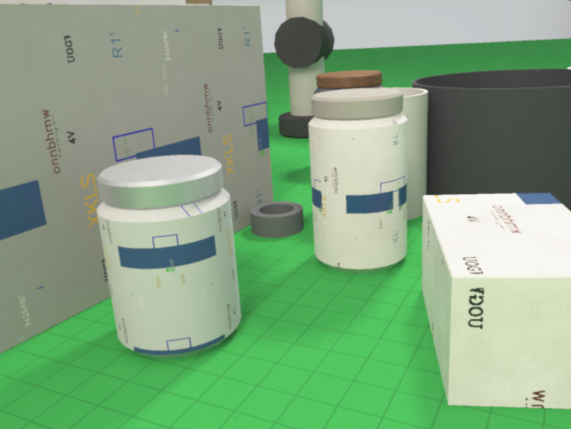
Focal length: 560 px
Can you see whether the jar at (169, 254) or point (324, 193) is farther from the camera?
point (324, 193)
What's the range from the camera to the box at (504, 299)? A rough figure will do.
24 centimetres
What distance separates the box at (504, 299) from the jar at (169, 254)? A rough figure will do.
16 centimetres
Which is nearer in depth, point (114, 251) or point (301, 184)?
point (114, 251)
Give me the range from the camera to point (514, 338). A rough figure will do.
25 centimetres
depth check: point (332, 67) beyond point (345, 84)?
yes
Depth of point (511, 223) from the viewer? A rough figure will do.
30 centimetres
